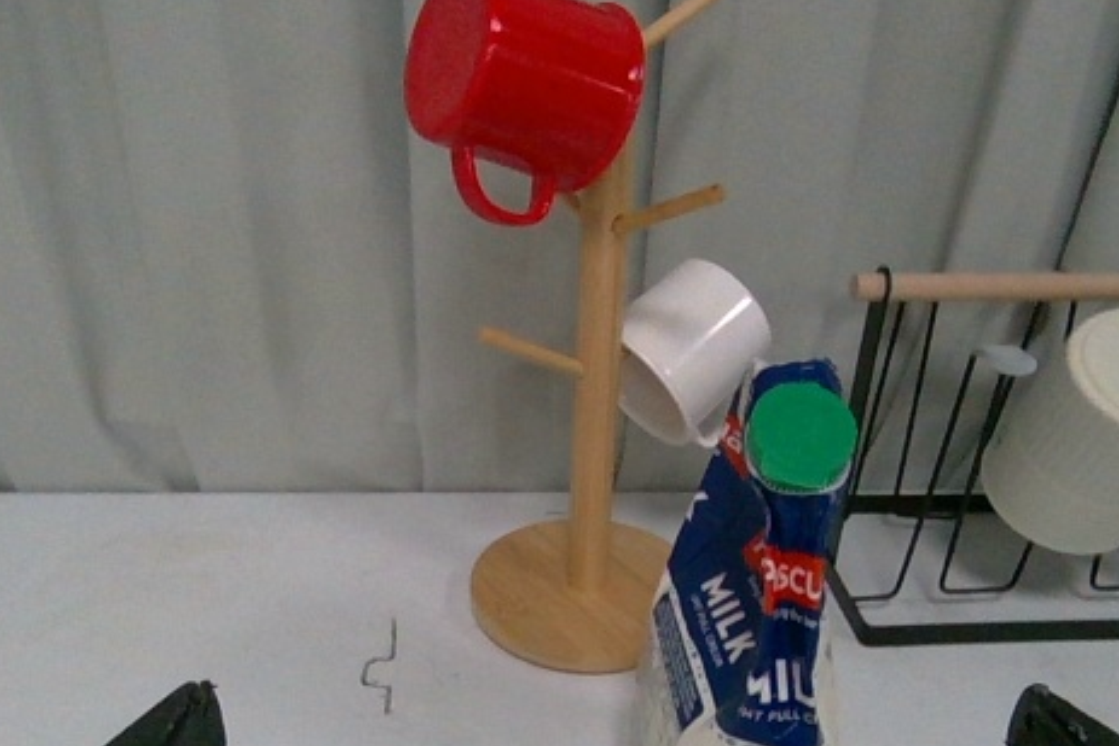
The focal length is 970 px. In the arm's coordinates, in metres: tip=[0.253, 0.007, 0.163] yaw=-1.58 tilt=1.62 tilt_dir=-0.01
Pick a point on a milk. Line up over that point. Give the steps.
Milk: at (740, 691)
Where the gripper would land: below the image
Error right in the image ~ 0.064 m
Error up in the image ~ 0.152 m
Image right, in the arm's axes = (cos(yaw), sin(yaw)) = (cos(-1.58), sin(-1.58)) = (-0.009, -1.000)
Image up, in the arm's axes = (-sin(yaw), cos(yaw)) = (1.000, -0.009)
Move = error right * image right + error up * image up = 0.064 * (-0.009, -1.000) + 0.152 * (1.000, -0.009) = (0.151, -0.065) m
Target = tip + move = (0.253, 0.007) + (0.151, -0.065) = (0.404, -0.058) m
Distance to move = sqrt(0.151**2 + (-0.065)**2) = 0.164 m
Lined up before the move (within 0.02 m)? 0.164 >= 0.02, so no
